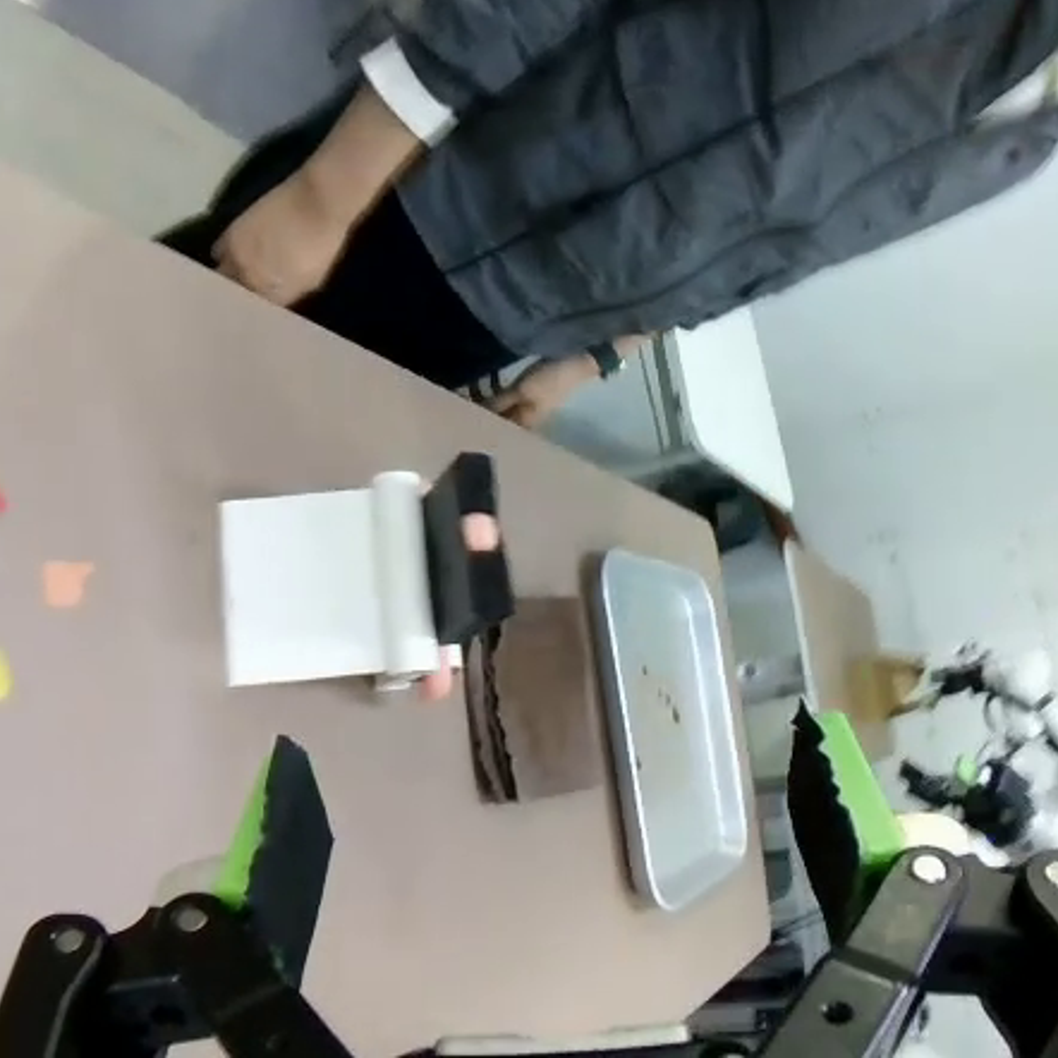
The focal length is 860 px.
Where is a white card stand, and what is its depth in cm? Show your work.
Pixel: (326, 568)
Edge pixels: (321, 494), (334, 675)
Span in the image = sqrt((334 - 321)**2 + (675 - 494)**2) = 181 px
Real span ~ 10.0 cm
Distance from the camera = focal length * real span / span in the image = 860 * 10.0 / 181 = 47.5 cm
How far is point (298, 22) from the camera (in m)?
2.07
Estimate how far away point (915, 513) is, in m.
3.90
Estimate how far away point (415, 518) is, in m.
0.46
